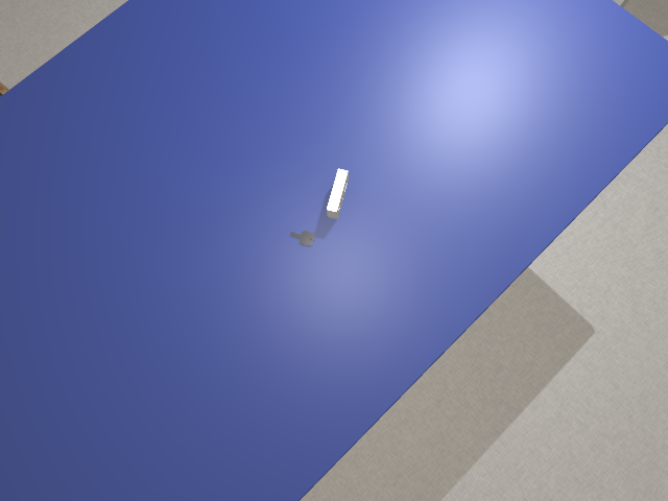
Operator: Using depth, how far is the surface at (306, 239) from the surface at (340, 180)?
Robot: Roughly 13.3 centimeters.
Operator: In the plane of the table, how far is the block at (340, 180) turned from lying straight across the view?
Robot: Roughly 75°.
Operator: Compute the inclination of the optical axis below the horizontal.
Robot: Roughly 76°.
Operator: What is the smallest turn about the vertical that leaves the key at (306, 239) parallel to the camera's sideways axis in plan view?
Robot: Roughly 18°.
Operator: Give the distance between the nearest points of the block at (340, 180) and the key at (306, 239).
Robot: Roughly 4.4 centimeters.
